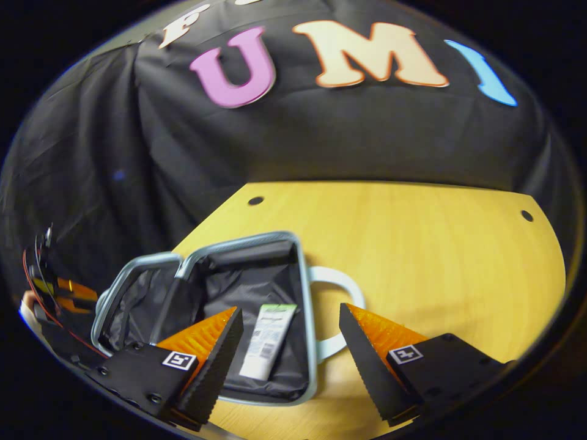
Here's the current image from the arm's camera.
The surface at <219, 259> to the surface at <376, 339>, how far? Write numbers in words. thirty-three centimetres
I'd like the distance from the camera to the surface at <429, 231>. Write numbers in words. thirty-six centimetres
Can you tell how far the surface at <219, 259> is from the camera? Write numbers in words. thirty-five centimetres
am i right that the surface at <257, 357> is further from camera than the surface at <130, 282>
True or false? false
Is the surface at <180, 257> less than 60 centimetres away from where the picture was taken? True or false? true
